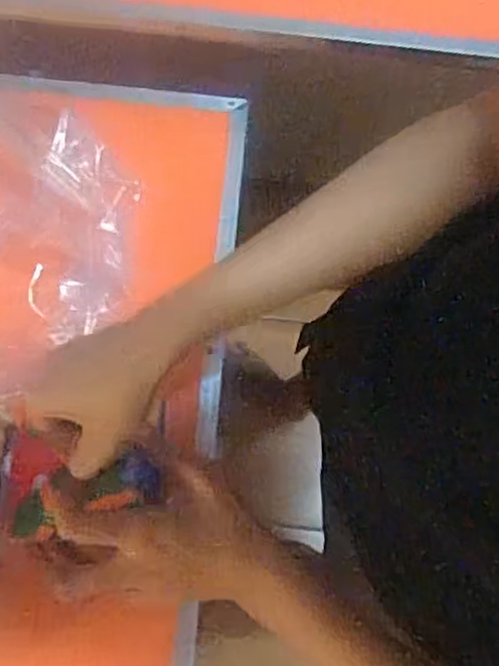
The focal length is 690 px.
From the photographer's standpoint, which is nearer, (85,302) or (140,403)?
(140,403)

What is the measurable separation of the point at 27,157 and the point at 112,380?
25.1cm

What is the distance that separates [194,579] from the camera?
462 mm

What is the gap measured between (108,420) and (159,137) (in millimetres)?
309

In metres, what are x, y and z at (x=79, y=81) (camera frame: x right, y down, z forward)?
(-0.164, -0.242, 0.637)

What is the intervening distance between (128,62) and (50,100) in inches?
3.19

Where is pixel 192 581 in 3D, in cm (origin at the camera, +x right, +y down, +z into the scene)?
(-3.9, 15.8, 46.2)

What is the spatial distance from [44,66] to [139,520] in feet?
1.403

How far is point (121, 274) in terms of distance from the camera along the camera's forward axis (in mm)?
592

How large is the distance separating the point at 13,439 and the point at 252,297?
0.669 ft

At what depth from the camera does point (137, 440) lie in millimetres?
458

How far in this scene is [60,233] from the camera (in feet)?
1.927

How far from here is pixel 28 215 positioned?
584 mm

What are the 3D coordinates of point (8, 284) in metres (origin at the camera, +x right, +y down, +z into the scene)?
(-0.207, -0.044, 0.579)

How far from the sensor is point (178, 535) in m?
0.462

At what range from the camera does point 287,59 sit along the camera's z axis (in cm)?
60.3

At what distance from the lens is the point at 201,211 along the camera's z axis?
0.671 meters

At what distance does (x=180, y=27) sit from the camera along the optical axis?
57.1 cm

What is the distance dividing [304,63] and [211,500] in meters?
0.384
